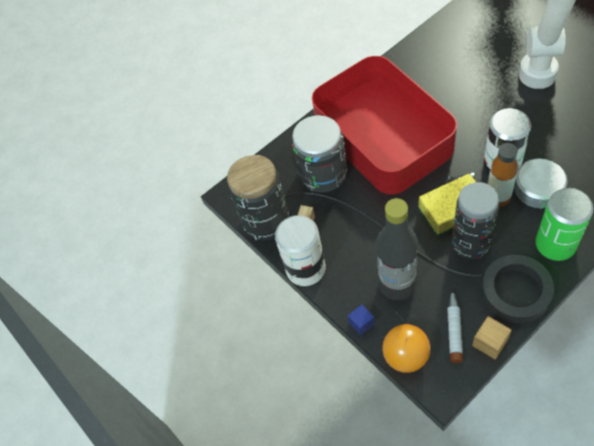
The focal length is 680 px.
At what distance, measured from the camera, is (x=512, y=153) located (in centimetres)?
104.9

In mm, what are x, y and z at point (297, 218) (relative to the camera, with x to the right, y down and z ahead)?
(0, -8, 1051)

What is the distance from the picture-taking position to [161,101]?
236.6 centimetres

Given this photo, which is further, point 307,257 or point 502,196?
point 502,196

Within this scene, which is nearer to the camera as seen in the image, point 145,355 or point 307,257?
point 307,257

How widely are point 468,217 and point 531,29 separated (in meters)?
0.423

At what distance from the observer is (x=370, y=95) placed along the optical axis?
131.7 cm

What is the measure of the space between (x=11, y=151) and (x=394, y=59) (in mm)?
1506

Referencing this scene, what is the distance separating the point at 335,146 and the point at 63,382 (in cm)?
54.9

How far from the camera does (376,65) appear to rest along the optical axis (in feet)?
4.268

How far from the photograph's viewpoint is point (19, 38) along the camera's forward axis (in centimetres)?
262.5

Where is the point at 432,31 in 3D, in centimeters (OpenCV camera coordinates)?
(28.1, -39.6, 138.9)

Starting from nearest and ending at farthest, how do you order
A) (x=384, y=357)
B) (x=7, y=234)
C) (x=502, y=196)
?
(x=384, y=357)
(x=502, y=196)
(x=7, y=234)

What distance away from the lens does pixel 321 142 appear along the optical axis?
1126 millimetres

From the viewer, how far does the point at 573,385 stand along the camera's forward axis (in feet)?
5.495

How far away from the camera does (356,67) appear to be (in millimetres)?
1285

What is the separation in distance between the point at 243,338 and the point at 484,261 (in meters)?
0.924
